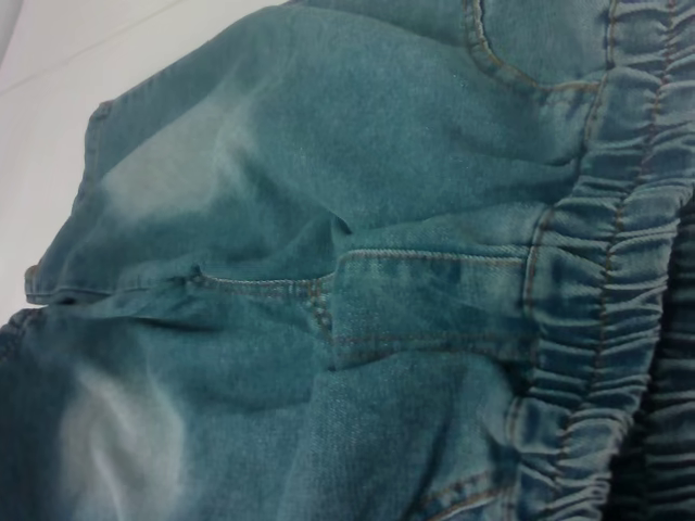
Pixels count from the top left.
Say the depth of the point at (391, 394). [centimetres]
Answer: about 25.3 centimetres
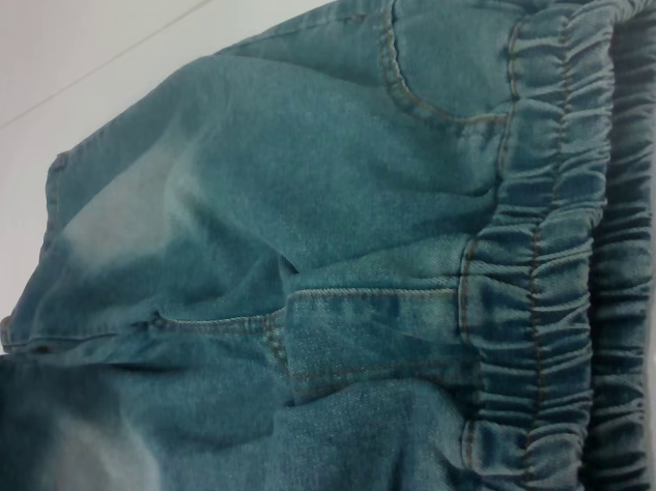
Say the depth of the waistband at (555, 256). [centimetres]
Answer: about 21.7 centimetres
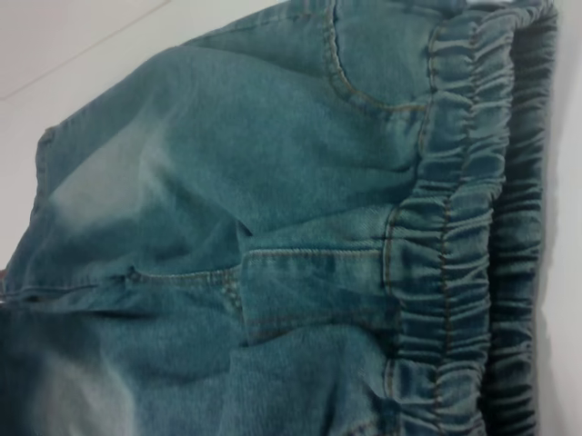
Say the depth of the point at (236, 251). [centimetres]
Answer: about 33.8 centimetres
